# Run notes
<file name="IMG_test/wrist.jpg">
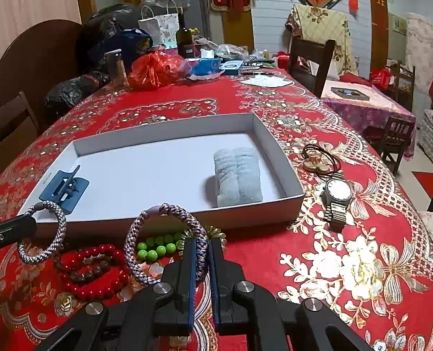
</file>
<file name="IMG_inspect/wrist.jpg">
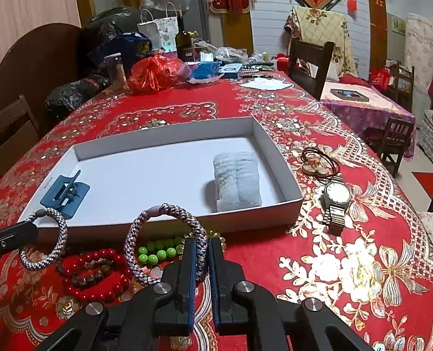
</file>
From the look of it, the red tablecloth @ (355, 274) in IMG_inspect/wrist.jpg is 6 in from the camera.
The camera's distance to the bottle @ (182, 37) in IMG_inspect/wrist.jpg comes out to 35 in.
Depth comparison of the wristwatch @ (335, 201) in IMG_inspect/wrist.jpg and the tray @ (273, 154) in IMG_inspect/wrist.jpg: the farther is the tray.
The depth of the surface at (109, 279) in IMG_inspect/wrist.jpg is 7 in.
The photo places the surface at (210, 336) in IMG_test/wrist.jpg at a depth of 5 in.
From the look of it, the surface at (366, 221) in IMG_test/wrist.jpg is 8 in from the camera.
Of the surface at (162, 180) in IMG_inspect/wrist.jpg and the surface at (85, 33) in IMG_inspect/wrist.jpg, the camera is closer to the surface at (162, 180) in IMG_inspect/wrist.jpg.
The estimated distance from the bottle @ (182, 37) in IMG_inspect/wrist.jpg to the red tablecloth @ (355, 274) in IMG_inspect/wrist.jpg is 42 in.
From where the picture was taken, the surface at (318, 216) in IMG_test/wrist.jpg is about 8 in away.
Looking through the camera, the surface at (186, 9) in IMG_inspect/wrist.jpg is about 61 in away.
